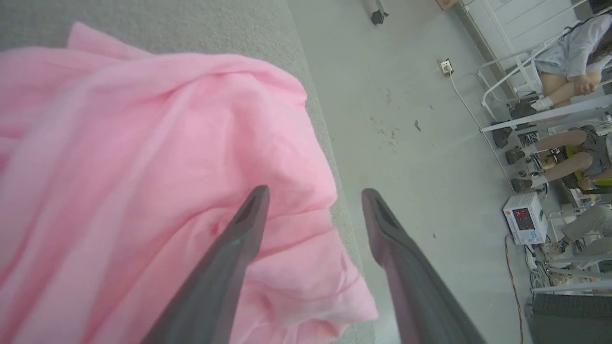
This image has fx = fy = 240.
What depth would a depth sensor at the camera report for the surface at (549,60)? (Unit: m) 1.38
